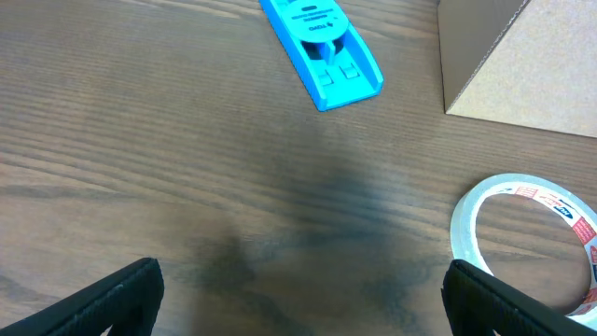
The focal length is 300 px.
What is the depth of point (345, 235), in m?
0.18
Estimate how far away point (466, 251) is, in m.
0.17
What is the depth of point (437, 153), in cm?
21.3
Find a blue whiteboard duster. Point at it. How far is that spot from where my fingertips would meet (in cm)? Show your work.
Where the fingertips would meet: at (297, 275), depth ≈ 9.5 cm
Blue whiteboard duster: at (332, 60), depth ≈ 23.5 cm
Ahead = object depth - fingertip depth = 23.5 - 9.5 = 14.0 cm
Right of the fingertips ≈ 2.6 cm
Down from the fingertips ≈ -11.8 cm
Distance = √(ahead² + right² + down²) = √(14.0² + 2.6² + (-11.8)²) = 18.5 cm
